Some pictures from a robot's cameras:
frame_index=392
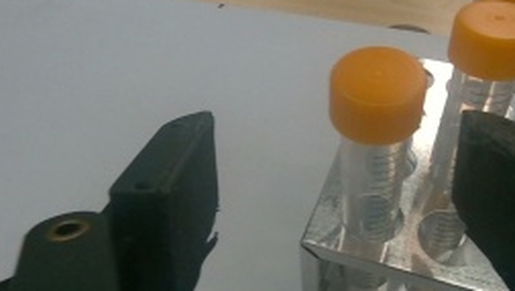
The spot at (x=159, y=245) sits 7.8 cm from the camera.
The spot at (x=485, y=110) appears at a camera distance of 10.0 cm.
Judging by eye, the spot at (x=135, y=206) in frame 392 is 7.6 cm from the camera.
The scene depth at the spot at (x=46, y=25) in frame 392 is 36.7 cm.
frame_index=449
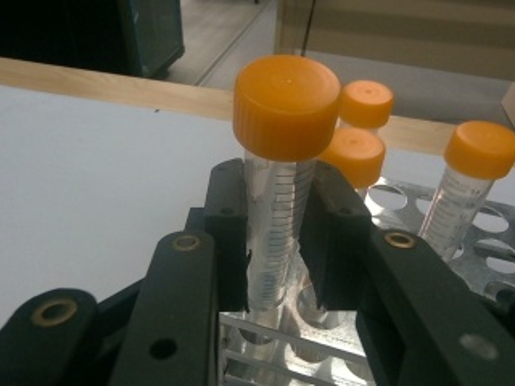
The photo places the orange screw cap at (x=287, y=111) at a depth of 5.3 cm.
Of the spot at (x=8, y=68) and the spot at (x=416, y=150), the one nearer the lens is the spot at (x=416, y=150).
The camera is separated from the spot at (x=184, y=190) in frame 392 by 8.3 cm.
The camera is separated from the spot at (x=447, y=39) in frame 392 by 31.6 cm.
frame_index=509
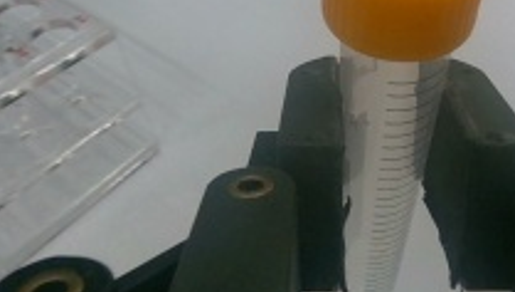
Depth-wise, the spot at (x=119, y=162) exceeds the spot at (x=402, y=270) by 4.7 cm.
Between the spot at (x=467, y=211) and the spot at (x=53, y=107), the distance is 22.9 cm.
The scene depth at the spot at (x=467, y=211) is 7.4 cm.
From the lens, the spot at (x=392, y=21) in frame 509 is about 5.5 cm away.
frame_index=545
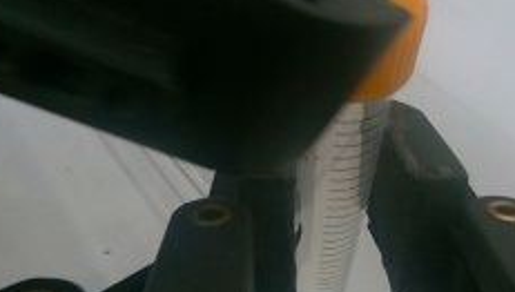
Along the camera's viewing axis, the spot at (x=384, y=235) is 8.7 cm out.
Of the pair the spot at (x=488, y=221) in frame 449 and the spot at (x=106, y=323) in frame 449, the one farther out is the spot at (x=488, y=221) in frame 449.
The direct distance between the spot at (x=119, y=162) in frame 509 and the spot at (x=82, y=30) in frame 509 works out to 6.9 cm.
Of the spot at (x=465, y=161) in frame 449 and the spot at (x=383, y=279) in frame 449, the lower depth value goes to the spot at (x=383, y=279) in frame 449.
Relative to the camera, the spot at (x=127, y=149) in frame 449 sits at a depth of 31.6 cm.
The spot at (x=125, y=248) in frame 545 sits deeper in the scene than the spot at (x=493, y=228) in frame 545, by 12.4 cm.
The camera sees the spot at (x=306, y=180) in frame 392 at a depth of 23.6 cm.
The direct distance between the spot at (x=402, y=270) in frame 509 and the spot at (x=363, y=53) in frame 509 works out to 16.2 cm.
